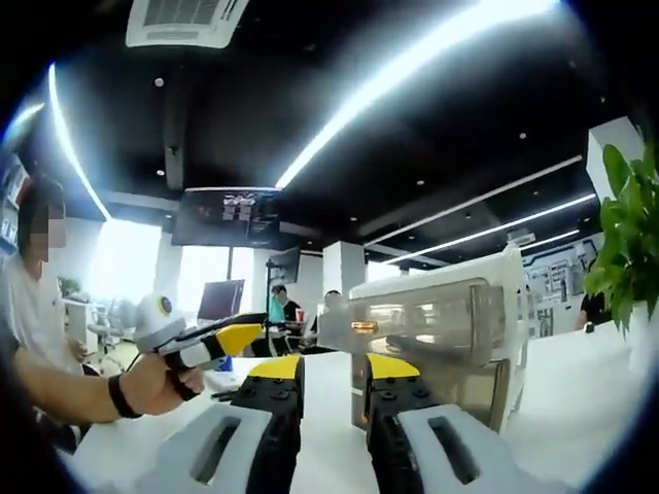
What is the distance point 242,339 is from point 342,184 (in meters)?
3.129

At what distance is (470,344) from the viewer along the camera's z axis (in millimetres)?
110

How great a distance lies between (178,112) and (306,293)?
14.107 ft

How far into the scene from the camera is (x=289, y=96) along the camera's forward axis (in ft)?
5.625

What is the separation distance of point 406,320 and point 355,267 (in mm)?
4699

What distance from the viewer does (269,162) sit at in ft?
8.595

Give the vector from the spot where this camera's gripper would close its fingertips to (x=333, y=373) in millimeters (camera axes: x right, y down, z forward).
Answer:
(-13, 314, 481)

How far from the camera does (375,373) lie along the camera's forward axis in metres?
0.086

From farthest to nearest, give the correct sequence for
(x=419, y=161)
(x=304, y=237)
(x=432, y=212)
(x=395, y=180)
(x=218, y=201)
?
(x=304, y=237), (x=432, y=212), (x=395, y=180), (x=419, y=161), (x=218, y=201)

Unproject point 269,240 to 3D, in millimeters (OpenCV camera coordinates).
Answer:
(-317, -73, 1039)

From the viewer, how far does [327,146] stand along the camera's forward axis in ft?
7.946

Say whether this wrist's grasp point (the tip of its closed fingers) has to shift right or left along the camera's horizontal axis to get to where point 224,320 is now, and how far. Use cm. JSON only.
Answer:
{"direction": "left", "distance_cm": 15.1}

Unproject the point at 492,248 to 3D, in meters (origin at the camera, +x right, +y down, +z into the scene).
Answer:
(4.224, -0.174, 4.652)

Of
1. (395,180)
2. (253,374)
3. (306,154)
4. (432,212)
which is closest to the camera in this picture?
(253,374)

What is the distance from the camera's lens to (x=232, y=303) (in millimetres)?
945

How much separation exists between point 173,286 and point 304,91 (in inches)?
161.03

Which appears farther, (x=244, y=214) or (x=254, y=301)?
(x=254, y=301)

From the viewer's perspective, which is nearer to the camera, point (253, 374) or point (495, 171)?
point (253, 374)

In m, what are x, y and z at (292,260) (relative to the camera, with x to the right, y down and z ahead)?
(-0.384, 0.055, 2.035)

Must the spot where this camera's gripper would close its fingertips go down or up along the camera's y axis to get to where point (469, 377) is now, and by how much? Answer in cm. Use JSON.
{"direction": "down", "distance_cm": 5.9}

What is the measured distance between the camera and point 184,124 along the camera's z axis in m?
1.788

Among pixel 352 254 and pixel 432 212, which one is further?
pixel 352 254

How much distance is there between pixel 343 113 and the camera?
1629 mm

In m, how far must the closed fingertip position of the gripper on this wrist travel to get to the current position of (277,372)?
0.057

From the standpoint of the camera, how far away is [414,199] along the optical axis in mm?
3288

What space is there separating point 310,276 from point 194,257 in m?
2.699

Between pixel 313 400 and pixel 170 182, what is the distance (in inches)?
149.81
